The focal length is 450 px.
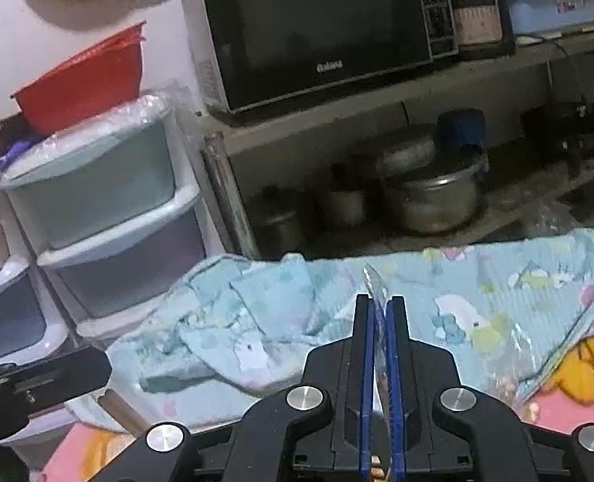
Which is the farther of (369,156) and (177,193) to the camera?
(369,156)

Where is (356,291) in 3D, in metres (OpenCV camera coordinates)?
(0.067, 0.058, 0.505)

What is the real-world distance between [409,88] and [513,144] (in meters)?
0.698

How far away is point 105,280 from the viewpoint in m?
0.791

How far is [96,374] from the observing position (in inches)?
6.72

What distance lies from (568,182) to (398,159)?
0.475 metres

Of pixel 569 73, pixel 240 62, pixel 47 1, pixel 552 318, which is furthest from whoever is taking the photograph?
pixel 569 73

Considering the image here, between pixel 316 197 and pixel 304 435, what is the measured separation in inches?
39.68

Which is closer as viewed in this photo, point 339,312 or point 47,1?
point 339,312

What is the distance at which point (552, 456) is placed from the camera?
0.215 ft

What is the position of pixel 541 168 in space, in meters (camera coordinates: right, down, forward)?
(0.664, -0.194, 1.078)

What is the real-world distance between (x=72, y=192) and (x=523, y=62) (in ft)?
3.044

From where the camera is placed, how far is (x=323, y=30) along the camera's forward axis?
0.690 meters

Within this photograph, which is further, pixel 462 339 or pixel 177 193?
pixel 177 193

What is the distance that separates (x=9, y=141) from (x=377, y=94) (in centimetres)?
69.9

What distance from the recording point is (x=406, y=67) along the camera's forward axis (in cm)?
74.8

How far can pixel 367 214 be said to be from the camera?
1057mm

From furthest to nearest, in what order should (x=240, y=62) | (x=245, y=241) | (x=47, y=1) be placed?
(x=47, y=1)
(x=245, y=241)
(x=240, y=62)

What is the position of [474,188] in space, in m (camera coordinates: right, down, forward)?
(0.379, -0.111, 0.899)

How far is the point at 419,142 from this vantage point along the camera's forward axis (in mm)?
946

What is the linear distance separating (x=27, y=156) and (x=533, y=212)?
1087 millimetres

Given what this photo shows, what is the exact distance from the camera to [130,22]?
2.954ft

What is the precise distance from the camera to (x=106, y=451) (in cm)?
44.8
